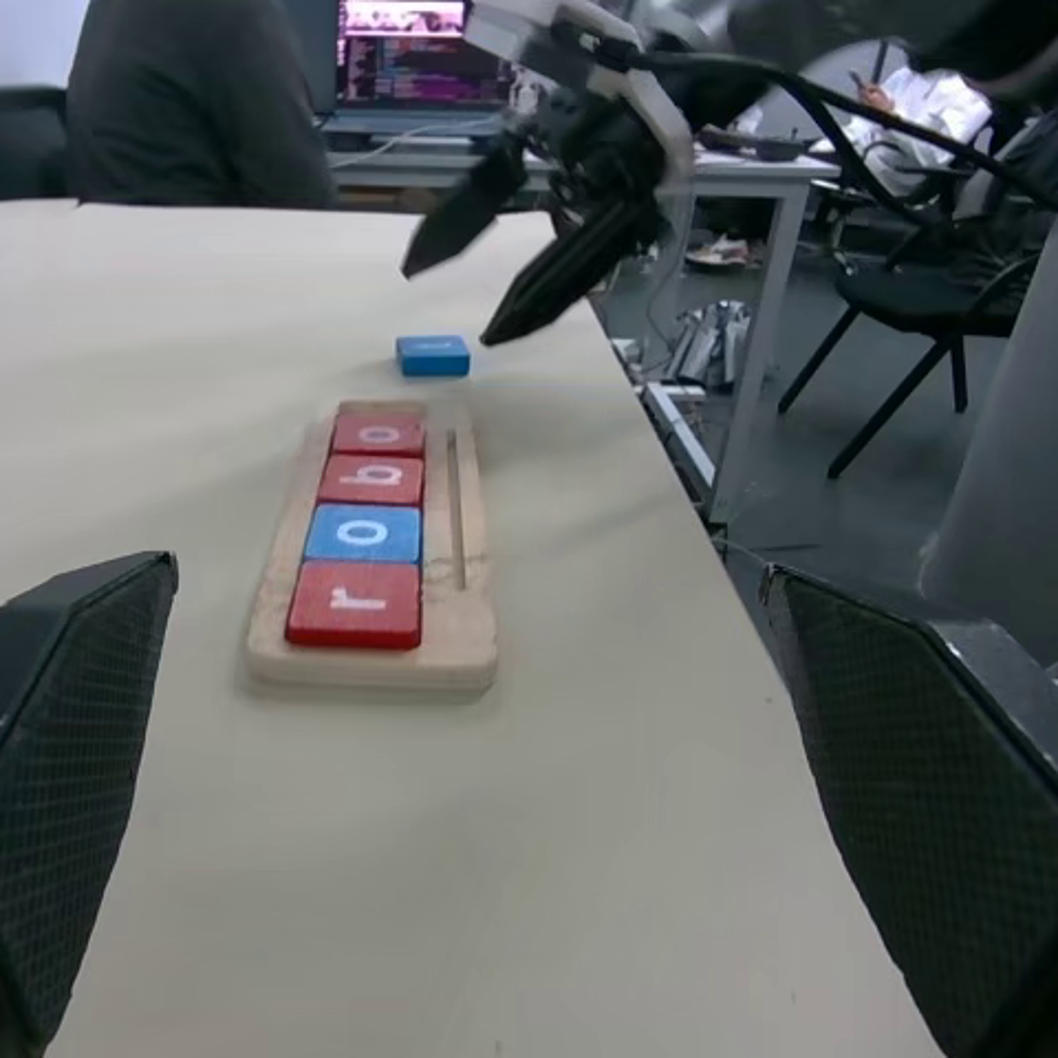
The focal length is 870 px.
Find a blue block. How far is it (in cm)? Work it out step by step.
Position in the image: (349, 530)
Edge pixels: (310, 531), (420, 535)
Apparent size = √((420 − 310)² + (535 − 531)²) = 110 px
Actual size ≈ 2.9 cm
Depth = focal length × actual size ÷ apparent size = 870 × 2.9 ÷ 110 = 22.9 cm
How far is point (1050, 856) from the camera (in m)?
0.058
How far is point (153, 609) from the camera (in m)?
0.095
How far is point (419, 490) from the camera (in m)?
0.255
